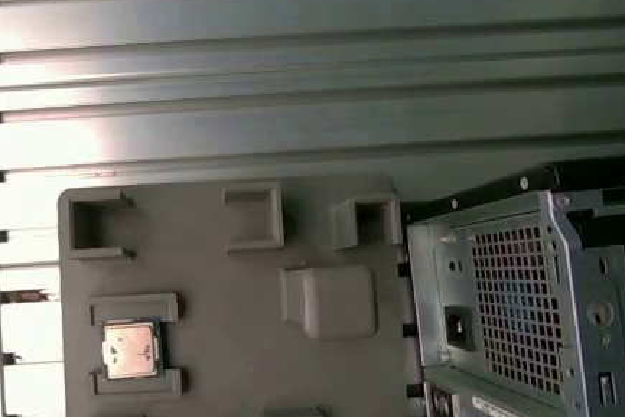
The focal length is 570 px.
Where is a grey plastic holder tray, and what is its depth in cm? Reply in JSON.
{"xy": [273, 292], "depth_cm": 36.8}
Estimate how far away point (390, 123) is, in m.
0.383
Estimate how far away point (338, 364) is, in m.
0.368
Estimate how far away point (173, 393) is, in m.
0.353
